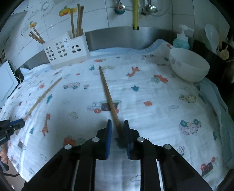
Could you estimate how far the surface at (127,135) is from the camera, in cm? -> 8.6 centimeters
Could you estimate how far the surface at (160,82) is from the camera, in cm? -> 18.4 centimeters
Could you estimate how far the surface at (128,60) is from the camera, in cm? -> 27.4 centimeters
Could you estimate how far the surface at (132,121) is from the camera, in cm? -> 13.1 centimeters
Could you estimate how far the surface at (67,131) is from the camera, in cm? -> 12.8 centimeters
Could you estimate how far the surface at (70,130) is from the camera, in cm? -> 12.9 centimeters
